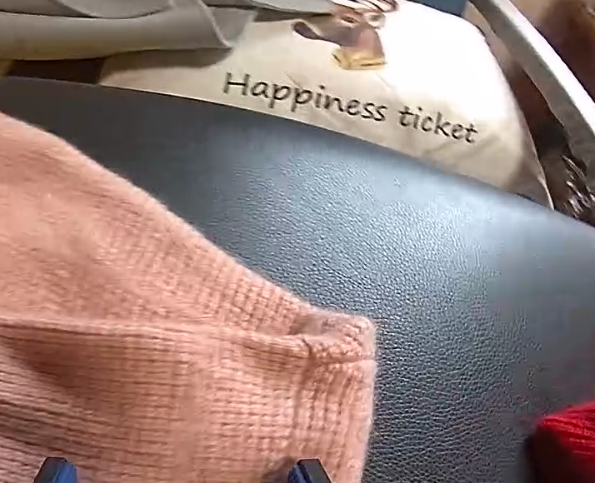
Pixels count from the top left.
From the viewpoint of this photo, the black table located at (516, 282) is 9.4 inches away.
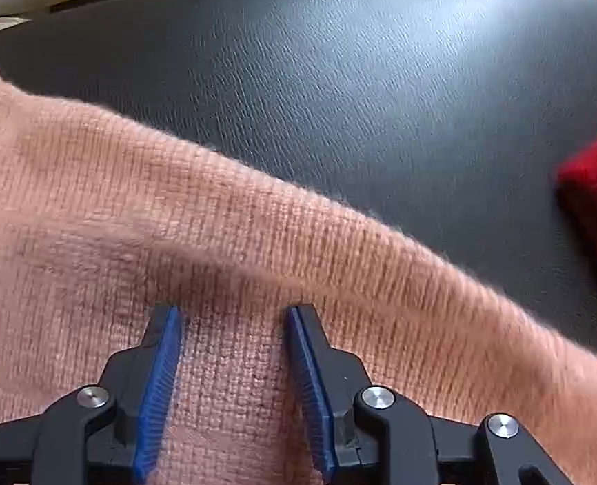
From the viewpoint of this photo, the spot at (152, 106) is 6.6 inches away.
